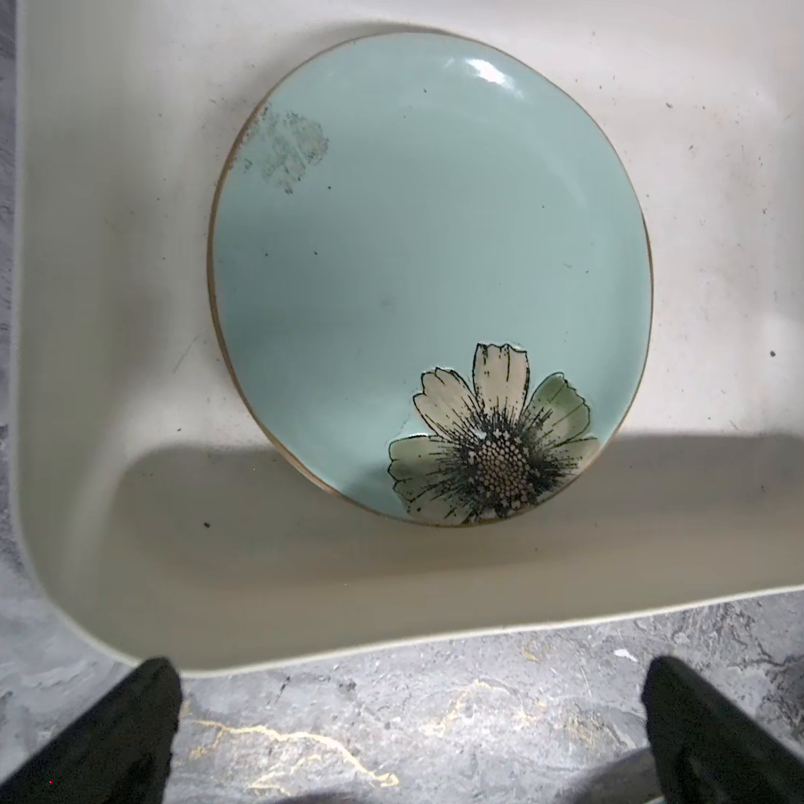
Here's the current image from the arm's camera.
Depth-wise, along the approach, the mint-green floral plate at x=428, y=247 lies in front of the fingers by 16.1 cm.
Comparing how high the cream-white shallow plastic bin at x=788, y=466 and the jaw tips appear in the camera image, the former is higher.
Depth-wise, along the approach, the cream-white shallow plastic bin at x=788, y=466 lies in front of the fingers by 16.3 cm.
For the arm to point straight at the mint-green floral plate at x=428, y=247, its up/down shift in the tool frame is 5.2 cm up.
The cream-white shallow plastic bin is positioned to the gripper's right.
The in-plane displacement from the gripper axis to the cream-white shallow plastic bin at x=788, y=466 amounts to 20.5 cm to the right and 5.6 cm down.
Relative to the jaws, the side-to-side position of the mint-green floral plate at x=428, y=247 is 0.8 cm to the right.
